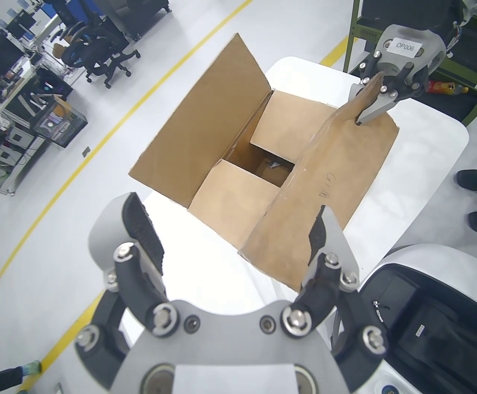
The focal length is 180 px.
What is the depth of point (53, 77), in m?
2.646
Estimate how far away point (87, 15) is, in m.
1.820
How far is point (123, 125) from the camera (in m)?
1.930
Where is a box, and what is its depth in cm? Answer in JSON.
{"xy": [254, 159], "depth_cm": 44.2}
